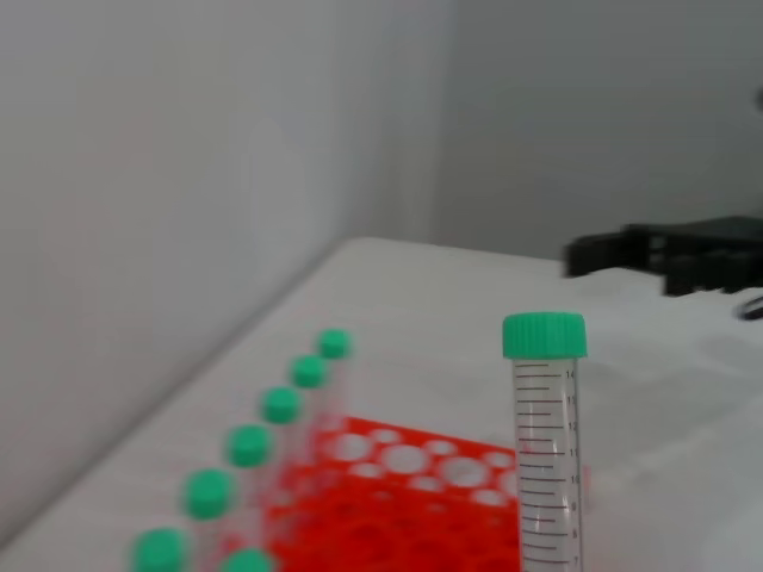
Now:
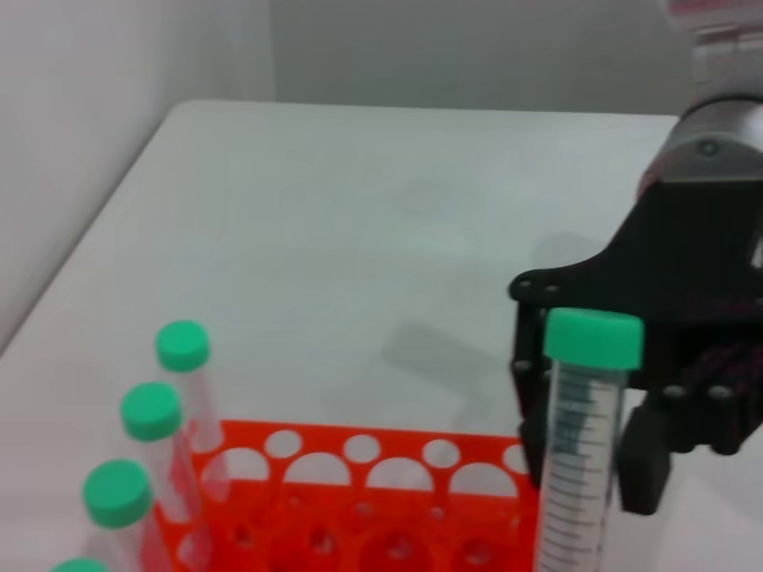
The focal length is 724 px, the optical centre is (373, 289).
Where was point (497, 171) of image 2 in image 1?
[603, 314]
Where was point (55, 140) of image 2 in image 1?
[261, 240]
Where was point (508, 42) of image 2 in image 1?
[638, 227]
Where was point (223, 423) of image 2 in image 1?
[346, 417]
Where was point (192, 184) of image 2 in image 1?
[350, 291]
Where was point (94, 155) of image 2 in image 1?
[284, 259]
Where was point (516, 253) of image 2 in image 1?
[607, 374]
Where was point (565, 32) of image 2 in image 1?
[692, 224]
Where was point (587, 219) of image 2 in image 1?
[676, 360]
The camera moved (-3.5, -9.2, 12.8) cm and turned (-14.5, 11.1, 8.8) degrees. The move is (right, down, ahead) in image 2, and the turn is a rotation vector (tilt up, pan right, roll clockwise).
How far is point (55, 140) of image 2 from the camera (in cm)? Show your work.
Same point in image 1: (261, 240)
Lens distortion: small
Without the rotation = (261, 240) rotated by (14.5, -11.1, -8.8) degrees = (79, 72)
Shift in y = 72 - 140 = -68 px
Pixels from centre = 72 - 289 = -217 px
Depth = (focal length × move down - pixels from centre × move ahead) / shift = (724 × (-9.2) - (-217) × 12.8) / (-68) = (-6660.8 - (-2777.6)) / (-68) = -3883.2 / (-68) = 57.1 cm
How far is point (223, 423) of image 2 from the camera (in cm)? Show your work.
Same point in image 1: (346, 417)
Lens distortion: small
Without the rotation = (346, 417) rotated by (14.5, -11.1, -8.8) degrees = (210, 247)
Shift in y = 247 - 423 = -176 px
Pixels from centre = 247 - 289 = -42 px
Depth = (focal length × move down - pixels from centre × move ahead) / shift = (724 × (-9.2) - (-42) × 12.8) / (-176) = (-6660.8 - (-537.6)) / (-176) = -6123.2 / (-176) = 34.8 cm
